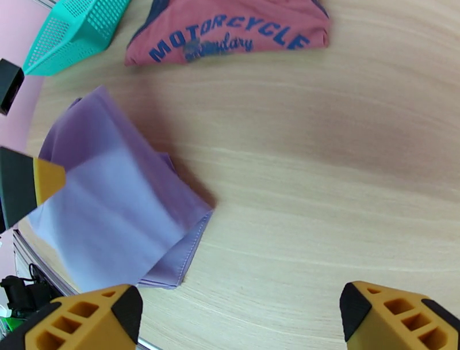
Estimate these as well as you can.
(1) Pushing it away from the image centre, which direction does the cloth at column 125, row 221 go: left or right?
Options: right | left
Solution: left
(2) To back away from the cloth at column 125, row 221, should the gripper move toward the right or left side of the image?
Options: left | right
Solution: right
